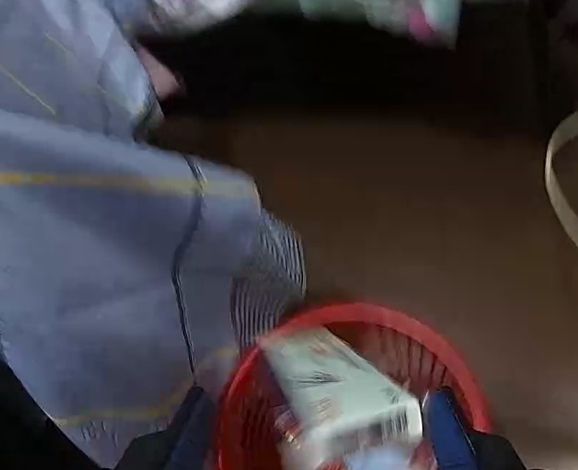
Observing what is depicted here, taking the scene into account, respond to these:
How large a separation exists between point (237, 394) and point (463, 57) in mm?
524

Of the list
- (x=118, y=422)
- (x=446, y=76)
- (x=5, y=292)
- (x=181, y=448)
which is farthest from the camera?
(x=446, y=76)

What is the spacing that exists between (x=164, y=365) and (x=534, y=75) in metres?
0.625

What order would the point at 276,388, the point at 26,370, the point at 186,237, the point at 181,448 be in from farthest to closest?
the point at 276,388 > the point at 186,237 > the point at 26,370 > the point at 181,448

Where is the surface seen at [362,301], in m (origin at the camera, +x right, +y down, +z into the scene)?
(0.089, 0.080, 0.528)

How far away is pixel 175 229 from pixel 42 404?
140mm

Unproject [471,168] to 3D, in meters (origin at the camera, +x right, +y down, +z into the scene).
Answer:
(0.243, -0.093, 0.558)

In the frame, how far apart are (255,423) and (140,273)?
16.3 cm

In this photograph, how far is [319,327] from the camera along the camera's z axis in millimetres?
346

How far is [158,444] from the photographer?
0.087m

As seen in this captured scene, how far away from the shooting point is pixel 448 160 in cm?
57.7

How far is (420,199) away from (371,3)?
25.9cm

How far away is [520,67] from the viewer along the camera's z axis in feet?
1.776

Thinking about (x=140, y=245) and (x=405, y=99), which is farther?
(x=405, y=99)

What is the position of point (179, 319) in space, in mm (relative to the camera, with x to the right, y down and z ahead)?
(-80, 60, 313)

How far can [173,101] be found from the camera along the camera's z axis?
79.2 centimetres

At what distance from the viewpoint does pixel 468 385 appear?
27.6 centimetres

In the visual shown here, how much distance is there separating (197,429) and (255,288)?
277mm

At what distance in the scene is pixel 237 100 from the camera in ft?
2.475

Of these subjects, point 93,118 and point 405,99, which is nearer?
point 93,118

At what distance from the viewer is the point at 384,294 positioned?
0.521 metres

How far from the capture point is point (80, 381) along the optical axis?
0.742 ft
